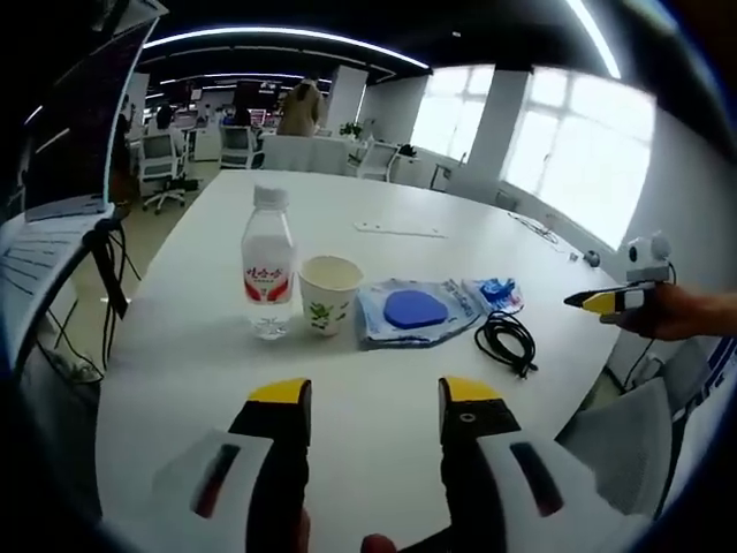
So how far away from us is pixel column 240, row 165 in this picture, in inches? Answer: roughly 89.3 inches
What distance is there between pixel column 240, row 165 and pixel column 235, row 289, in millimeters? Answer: roughly 2692 millimeters
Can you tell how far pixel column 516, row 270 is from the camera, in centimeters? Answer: roughly 63.9 centimeters
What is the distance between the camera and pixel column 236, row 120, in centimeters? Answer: roughly 193.2 centimeters
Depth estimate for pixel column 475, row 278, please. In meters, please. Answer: roughly 0.523 meters
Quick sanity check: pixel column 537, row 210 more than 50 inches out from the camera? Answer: yes
